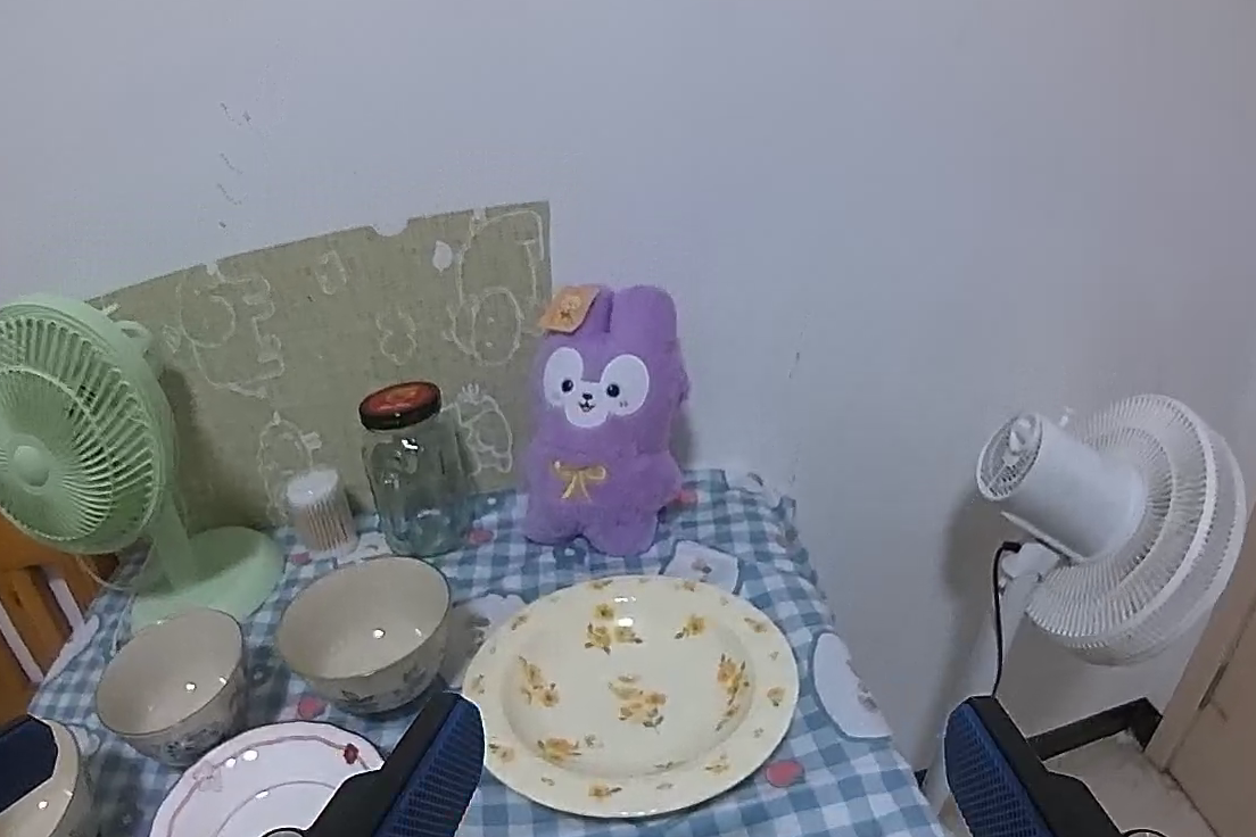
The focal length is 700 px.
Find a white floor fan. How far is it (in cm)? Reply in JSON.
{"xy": [1125, 499], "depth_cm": 59.6}
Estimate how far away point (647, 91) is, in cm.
51.4
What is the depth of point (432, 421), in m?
0.544
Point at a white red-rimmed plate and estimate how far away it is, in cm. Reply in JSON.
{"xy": [272, 777], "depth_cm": 35.6}
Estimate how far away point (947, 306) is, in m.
0.677
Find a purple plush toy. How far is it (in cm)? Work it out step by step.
Position in the image: (601, 473)
Edges: (596, 547), (618, 289)
Size in pixels = √((618 - 596)² + (547 - 289)²) = 259 px
True size ≈ 22.0 cm
Distance from the camera = focal length · true size / size in pixels = 700 · 22.0 / 259 = 59.5 cm
